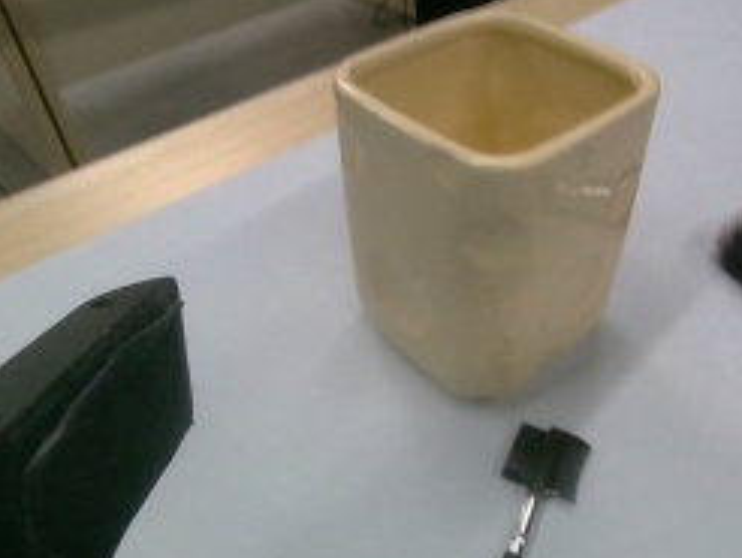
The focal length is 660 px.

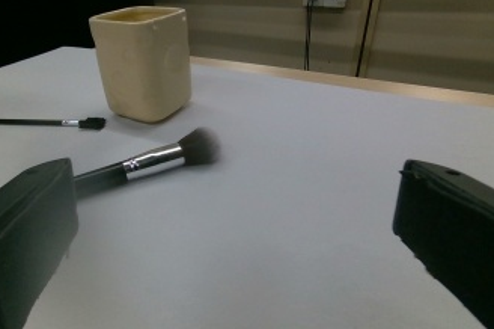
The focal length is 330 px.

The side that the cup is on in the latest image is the left.
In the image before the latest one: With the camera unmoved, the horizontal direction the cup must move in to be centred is left.
